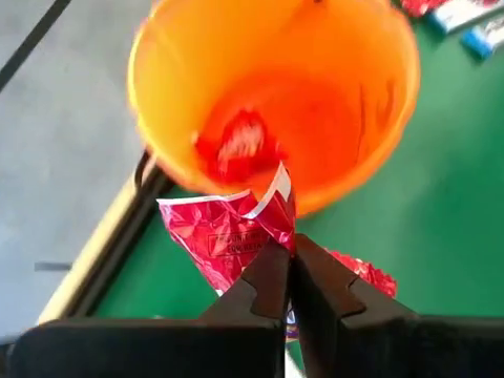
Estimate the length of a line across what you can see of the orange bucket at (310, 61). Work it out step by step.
True size ≈ 16.0 cm
Edges: (133, 108), (414, 108)
Size in pixels = 414 - 133 = 281 px
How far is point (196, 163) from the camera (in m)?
0.29
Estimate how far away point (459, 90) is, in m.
0.33
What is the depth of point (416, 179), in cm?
31.1
